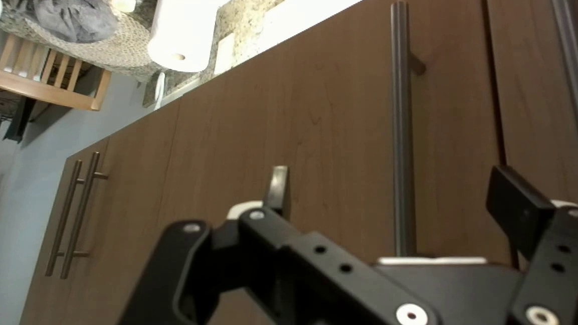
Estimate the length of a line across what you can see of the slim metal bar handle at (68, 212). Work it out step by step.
True span ≈ 20.2 cm
Opposite edges: (51, 275), (82, 161)
Apparent span = √((82 - 51)² + (275 - 161)²) = 118 px
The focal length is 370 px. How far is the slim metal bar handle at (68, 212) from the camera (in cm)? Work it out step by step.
Distance = focal length · true span / apparent span = 370 · 20.2 / 118 = 63.3 cm
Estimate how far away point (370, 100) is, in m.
0.281
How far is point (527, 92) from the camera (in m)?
0.207
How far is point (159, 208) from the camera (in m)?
0.468
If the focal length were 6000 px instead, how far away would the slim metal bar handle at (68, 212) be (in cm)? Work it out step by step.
Distance = focal length · true span / apparent span = 6000 · 20.2 / 118 = 1027.1 cm
